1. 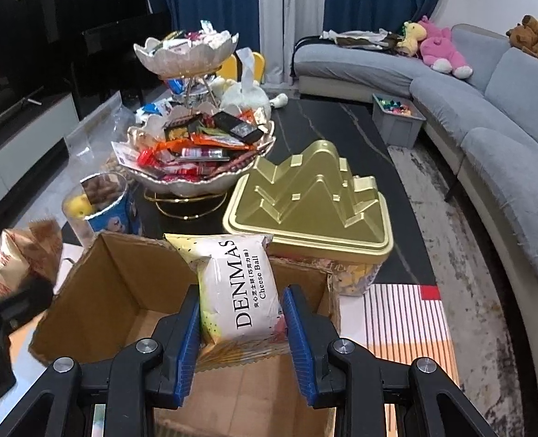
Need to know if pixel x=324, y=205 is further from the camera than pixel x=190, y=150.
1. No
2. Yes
1
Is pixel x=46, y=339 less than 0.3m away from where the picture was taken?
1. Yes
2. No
1
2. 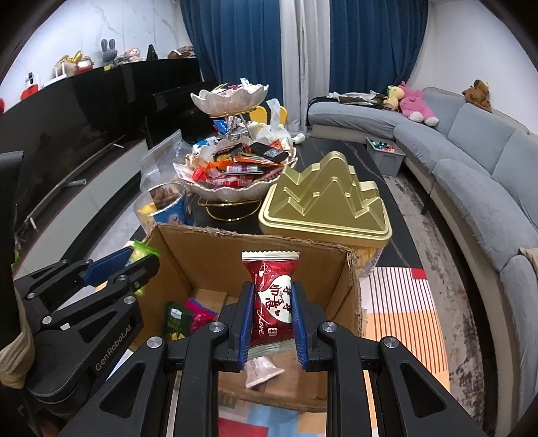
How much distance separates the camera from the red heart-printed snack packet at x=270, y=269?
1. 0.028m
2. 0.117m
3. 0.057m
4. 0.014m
2
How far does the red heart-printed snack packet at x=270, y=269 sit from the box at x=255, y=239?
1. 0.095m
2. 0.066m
1
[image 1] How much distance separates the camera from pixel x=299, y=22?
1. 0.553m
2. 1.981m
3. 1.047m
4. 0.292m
2
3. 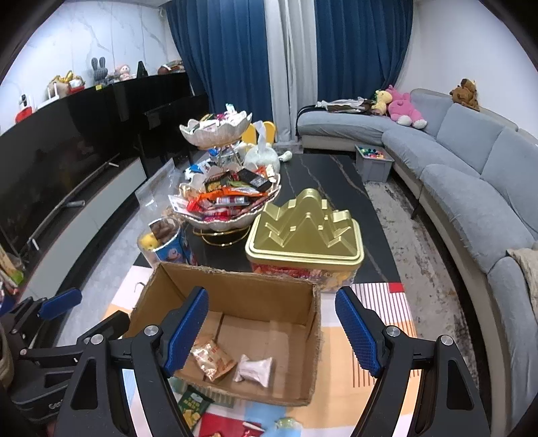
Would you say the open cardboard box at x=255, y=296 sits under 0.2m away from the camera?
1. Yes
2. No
2
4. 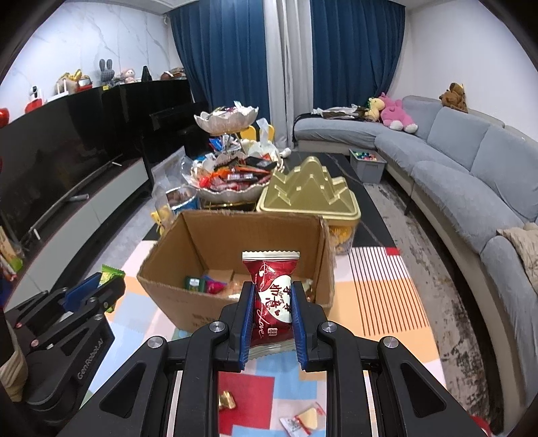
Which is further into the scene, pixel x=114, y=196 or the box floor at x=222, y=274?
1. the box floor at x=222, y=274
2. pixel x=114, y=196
2
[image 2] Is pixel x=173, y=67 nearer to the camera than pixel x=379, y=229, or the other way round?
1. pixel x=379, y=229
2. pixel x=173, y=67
1
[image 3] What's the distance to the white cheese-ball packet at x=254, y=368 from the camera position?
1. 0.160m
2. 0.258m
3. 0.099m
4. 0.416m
2
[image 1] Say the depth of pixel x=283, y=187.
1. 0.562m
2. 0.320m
2
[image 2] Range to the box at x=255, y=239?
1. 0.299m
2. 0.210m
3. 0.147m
2
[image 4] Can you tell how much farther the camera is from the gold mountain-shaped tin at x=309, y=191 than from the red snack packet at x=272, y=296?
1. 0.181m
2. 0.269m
2
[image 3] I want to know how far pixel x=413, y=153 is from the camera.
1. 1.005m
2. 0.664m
1
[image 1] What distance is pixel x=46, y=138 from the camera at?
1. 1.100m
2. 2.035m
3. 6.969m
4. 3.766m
1
